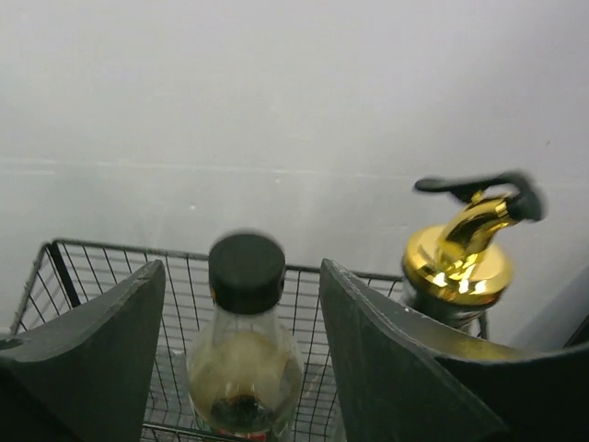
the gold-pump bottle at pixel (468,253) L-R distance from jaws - Right 7.4 cm
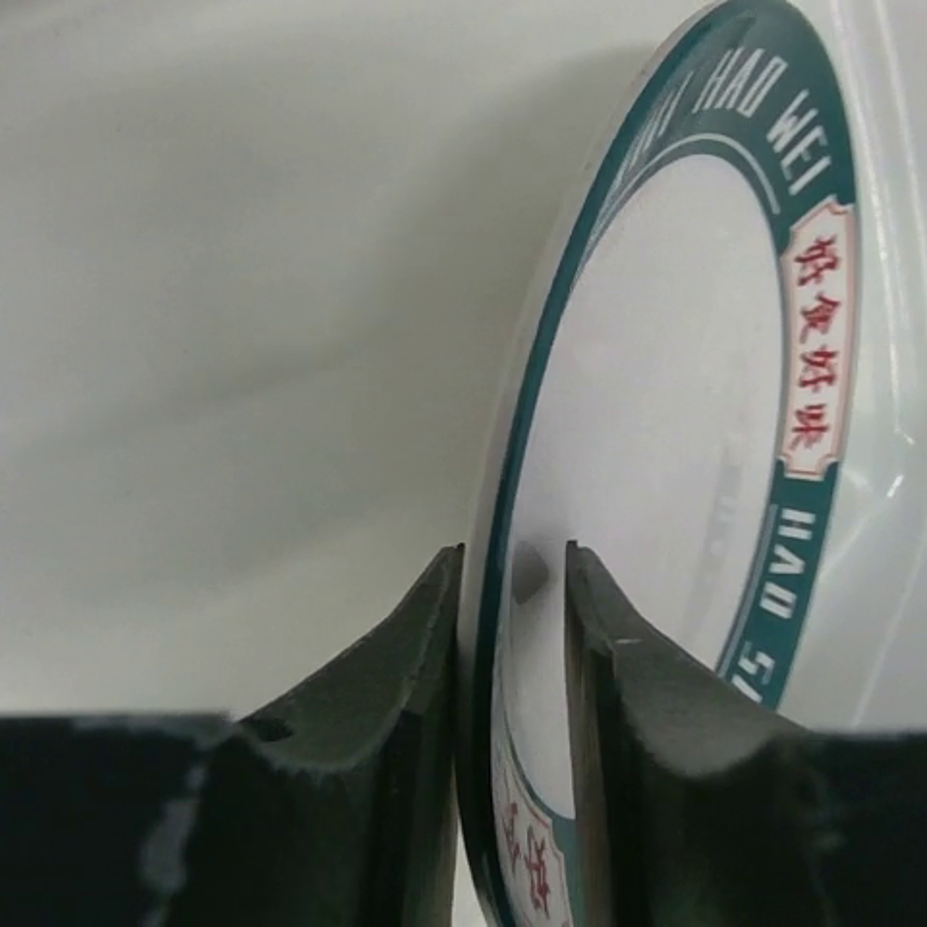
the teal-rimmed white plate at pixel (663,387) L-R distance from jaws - Right 3.1 cm
